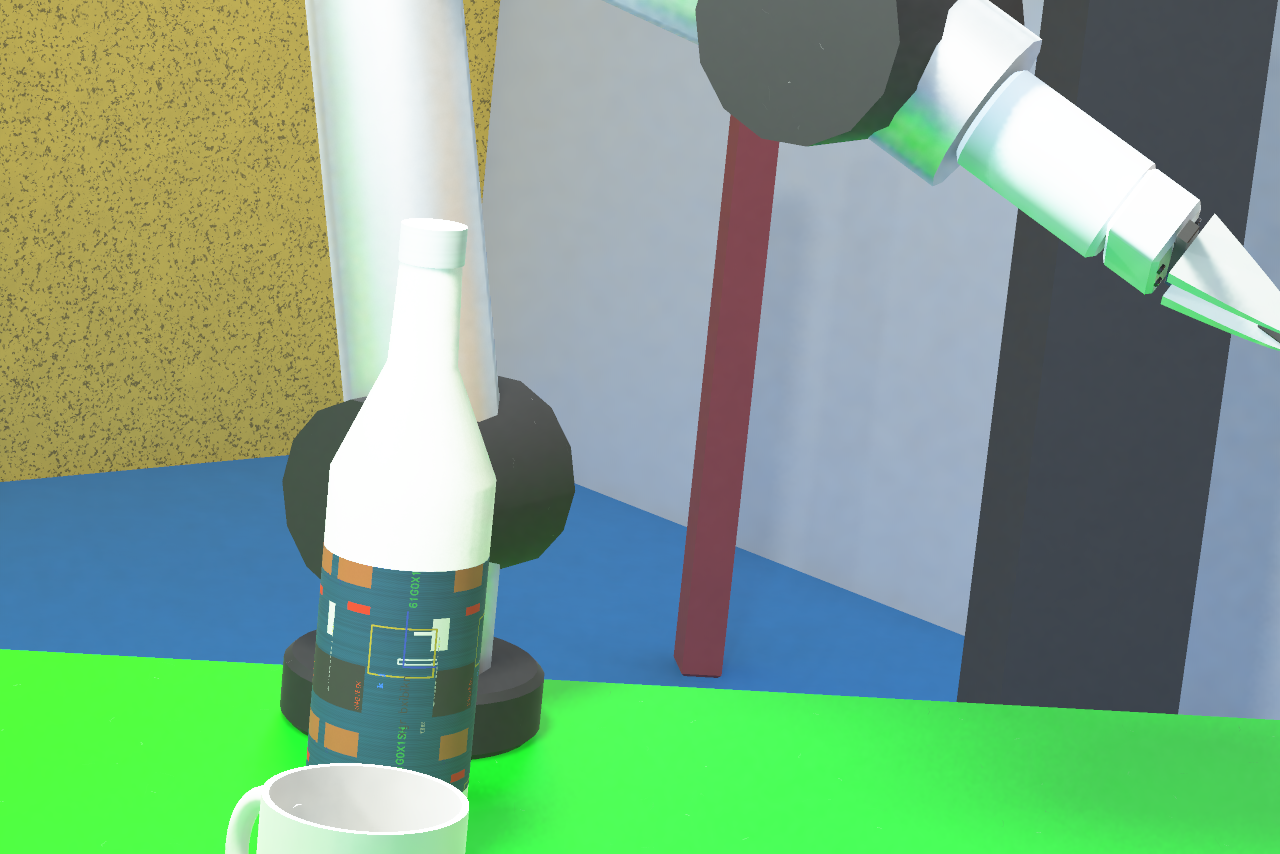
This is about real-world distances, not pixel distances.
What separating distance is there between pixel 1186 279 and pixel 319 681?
0.433 metres

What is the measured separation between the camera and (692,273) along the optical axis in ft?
15.844

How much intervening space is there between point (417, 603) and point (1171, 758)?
1.715 feet

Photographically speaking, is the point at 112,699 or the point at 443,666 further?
the point at 112,699

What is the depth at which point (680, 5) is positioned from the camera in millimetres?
1560

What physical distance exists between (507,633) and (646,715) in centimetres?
243.1

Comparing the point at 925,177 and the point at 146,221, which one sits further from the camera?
the point at 146,221

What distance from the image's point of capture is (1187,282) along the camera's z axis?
146.4 cm

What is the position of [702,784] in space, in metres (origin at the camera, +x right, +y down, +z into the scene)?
(0.032, 0.183, 1.755)

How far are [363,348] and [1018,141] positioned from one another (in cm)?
40.2

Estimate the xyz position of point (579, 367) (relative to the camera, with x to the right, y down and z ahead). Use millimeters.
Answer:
(-89, -87, 5035)

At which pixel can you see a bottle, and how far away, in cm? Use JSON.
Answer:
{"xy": [407, 542], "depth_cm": 153.5}

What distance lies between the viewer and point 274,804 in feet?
4.517

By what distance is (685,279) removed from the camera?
4.841 m

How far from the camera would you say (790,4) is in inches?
58.58

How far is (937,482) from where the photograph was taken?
4.490m

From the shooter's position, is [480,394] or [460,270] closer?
[460,270]

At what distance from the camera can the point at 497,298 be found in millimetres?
5172
